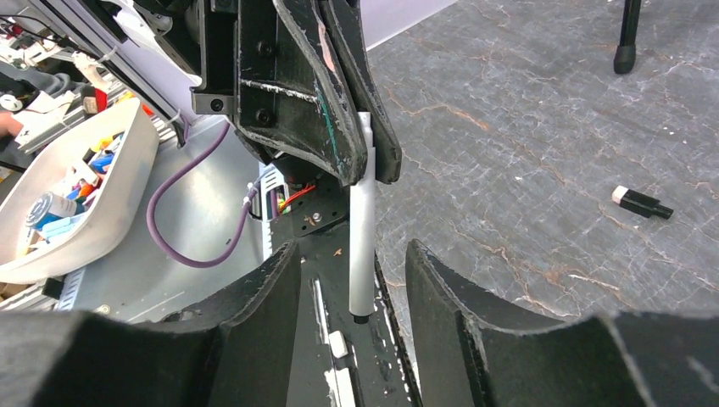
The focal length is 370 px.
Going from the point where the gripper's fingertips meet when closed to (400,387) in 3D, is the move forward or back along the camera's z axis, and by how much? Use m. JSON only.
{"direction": "forward", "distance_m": 0.146}

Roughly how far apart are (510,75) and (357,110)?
383 mm

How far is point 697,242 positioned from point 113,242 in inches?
27.40

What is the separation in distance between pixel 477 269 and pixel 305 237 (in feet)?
0.642

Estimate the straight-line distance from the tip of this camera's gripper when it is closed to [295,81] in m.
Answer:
0.073

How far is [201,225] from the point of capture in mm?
525

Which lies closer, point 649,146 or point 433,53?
point 649,146

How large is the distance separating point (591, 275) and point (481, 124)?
0.204m

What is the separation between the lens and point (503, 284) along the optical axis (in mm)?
309

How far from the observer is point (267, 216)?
47.7cm

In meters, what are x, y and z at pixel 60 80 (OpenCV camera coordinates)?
(-0.837, -0.351, 1.023)

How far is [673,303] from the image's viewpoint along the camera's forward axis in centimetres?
25.4

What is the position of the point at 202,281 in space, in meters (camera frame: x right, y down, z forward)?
(-0.195, 0.097, 0.458)

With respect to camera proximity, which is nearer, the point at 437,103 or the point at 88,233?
the point at 437,103

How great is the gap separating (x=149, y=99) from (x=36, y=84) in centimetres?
64.6

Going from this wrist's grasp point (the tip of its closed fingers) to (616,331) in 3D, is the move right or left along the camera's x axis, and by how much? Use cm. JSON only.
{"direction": "right", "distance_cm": 2.6}

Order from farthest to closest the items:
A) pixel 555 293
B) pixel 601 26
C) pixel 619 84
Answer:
pixel 601 26
pixel 619 84
pixel 555 293

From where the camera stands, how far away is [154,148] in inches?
27.58

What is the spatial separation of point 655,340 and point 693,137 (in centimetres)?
38.8

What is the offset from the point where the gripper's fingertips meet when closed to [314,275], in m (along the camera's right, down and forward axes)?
(-0.045, 0.059, 0.240)

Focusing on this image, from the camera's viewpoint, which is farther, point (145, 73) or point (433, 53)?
point (145, 73)

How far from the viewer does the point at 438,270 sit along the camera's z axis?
10.7 centimetres

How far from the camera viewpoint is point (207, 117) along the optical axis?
27.90 inches

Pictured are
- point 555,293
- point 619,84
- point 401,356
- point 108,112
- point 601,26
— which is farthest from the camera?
point 108,112

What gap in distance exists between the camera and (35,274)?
0.552 metres

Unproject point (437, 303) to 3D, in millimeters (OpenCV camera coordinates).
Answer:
(19, 24, 88)

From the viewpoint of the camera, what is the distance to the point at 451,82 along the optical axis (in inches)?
18.96
